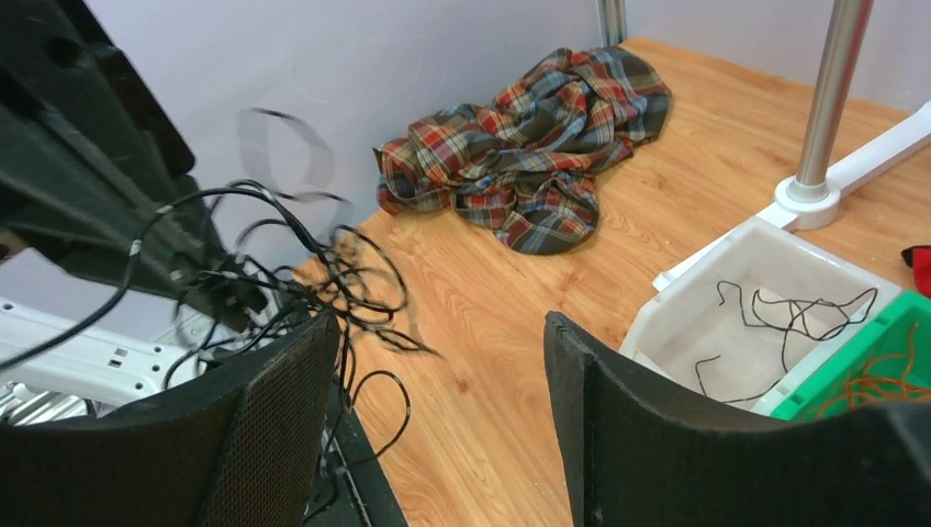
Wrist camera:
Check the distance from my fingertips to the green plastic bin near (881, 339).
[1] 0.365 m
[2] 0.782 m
1

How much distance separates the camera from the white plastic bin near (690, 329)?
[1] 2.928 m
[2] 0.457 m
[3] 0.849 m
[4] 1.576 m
2

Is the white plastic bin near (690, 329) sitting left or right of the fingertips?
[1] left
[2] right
2

